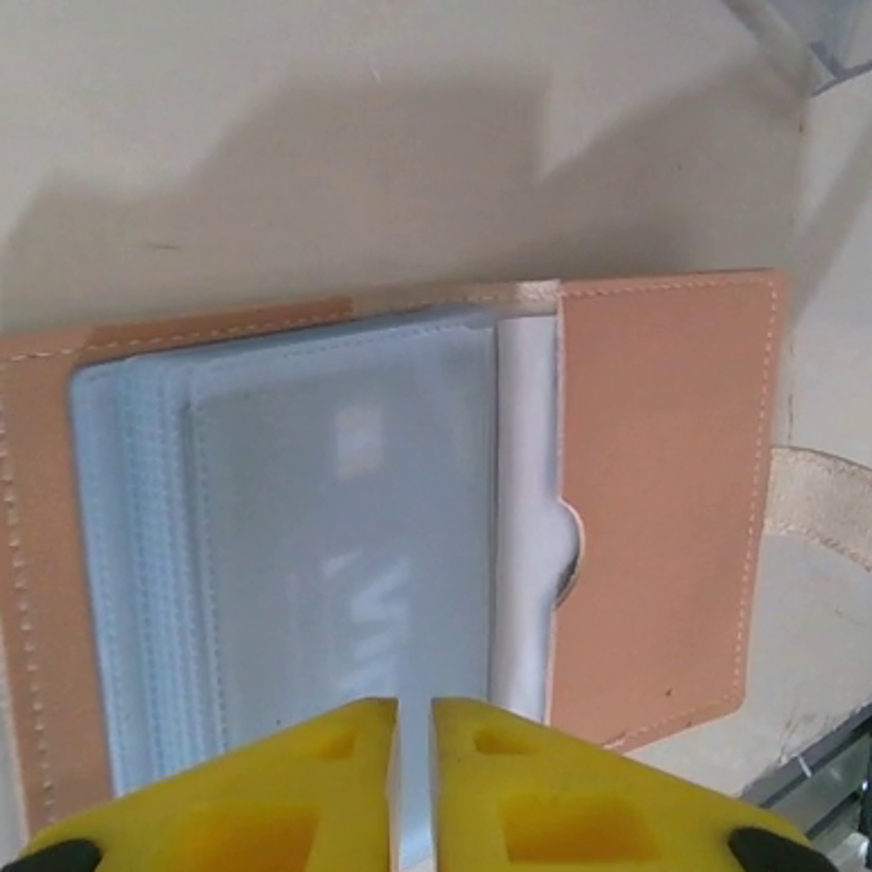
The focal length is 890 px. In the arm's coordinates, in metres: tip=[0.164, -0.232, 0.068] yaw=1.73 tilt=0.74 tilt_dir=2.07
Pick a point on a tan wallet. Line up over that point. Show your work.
Tan wallet: pixel (667, 356)
Spot straight below the gripper: (222, 615)
Error right in the picture ≈ 0.097 m
Error up in the picture ≈ 0.025 m
Picture right, in the arm's axes = (cos(yaw), sin(yaw)) = (cos(1.73), sin(1.73)) = (-0.159, 0.987)
Picture up, in the arm's axes = (-sin(yaw), cos(yaw)) = (-0.987, -0.159)
Move = error right * picture right + error up * picture up = 0.097 * (-0.159, 0.987) + 0.025 * (-0.987, -0.159) = (-0.040, 0.092) m
New position = tip + move = (0.164, -0.232) + (-0.040, 0.092) = (0.124, -0.140) m
Distance to move = sqrt((-0.040)^2 + 0.092^2) = 0.100 m
Lined up already (within 0.02 m)? 0.100 >= 0.02, so no
